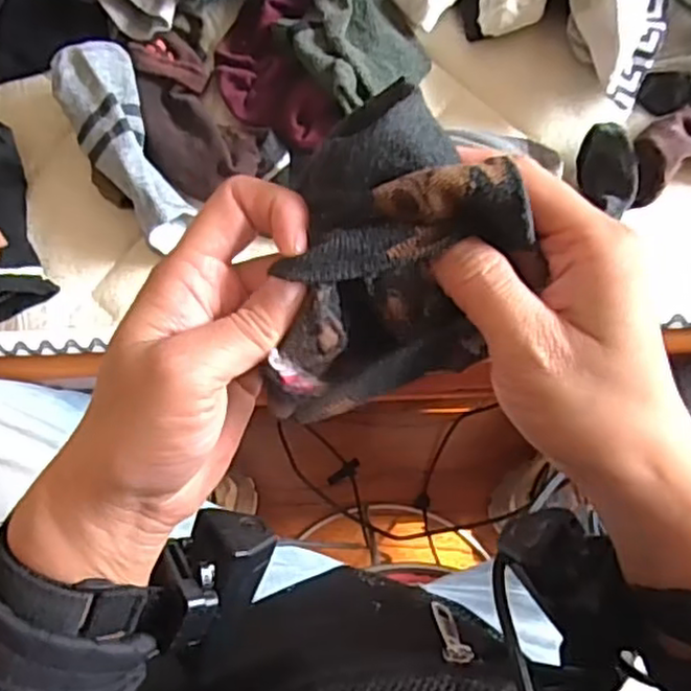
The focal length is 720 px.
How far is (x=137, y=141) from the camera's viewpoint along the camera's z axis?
20.00 inches

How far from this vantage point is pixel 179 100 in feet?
1.766

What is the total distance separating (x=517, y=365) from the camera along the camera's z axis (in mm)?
234

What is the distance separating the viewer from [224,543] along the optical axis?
0.938 feet

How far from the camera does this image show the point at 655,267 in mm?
551

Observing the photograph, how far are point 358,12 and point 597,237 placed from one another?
1.217 feet

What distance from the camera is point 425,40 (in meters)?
0.562

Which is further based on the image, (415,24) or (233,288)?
(415,24)

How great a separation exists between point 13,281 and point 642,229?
1.520 ft

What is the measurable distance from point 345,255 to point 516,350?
63 millimetres

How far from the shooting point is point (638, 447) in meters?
0.236

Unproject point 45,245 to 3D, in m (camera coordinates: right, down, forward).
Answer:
(-0.234, -0.078, 0.545)

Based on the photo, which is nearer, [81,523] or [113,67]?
[81,523]

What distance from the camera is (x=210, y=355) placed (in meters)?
0.229

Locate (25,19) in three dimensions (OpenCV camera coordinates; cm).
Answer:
(-24.0, -24.4, 52.9)

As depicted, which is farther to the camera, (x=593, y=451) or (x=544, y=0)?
(x=544, y=0)

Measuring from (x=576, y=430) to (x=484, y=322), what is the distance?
0.045 metres

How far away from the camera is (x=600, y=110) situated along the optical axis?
0.549m

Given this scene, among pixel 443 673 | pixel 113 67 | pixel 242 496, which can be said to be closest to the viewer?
pixel 443 673

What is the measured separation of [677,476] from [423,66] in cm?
40.3

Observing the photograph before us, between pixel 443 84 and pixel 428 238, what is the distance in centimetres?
37.1

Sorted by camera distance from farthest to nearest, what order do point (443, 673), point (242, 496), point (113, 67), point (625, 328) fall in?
point (242, 496) → point (113, 67) → point (443, 673) → point (625, 328)

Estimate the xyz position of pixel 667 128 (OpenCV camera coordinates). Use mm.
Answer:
(213, -144, 502)
